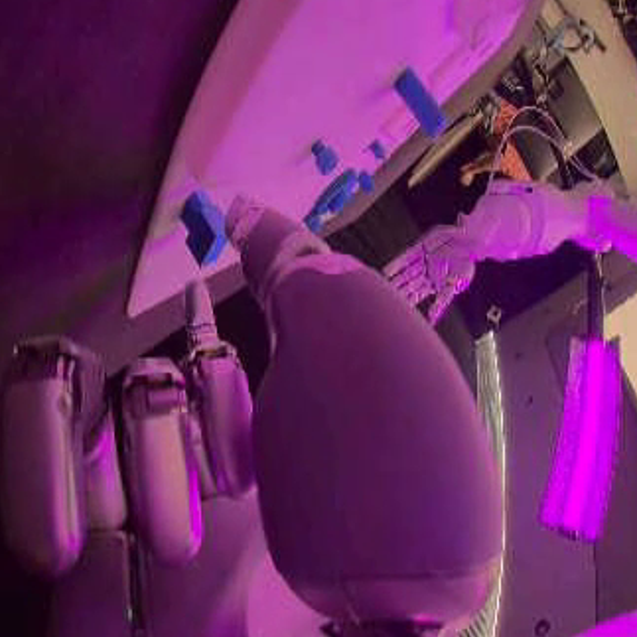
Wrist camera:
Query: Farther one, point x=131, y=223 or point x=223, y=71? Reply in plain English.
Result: Probably point x=131, y=223.
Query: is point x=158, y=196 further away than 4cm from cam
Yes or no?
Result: yes
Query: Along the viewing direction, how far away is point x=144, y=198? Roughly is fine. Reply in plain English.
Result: Maybe 10cm.
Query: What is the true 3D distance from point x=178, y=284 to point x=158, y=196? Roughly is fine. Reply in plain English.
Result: They're about 10cm apart.
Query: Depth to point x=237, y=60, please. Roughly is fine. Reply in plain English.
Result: Estimated at 7cm.
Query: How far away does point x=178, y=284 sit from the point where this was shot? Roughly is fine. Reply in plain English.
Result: Maybe 19cm.
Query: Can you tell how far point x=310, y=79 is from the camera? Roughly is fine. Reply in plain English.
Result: Depth: 9cm.
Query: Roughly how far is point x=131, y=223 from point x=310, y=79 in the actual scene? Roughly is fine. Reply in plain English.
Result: 10cm
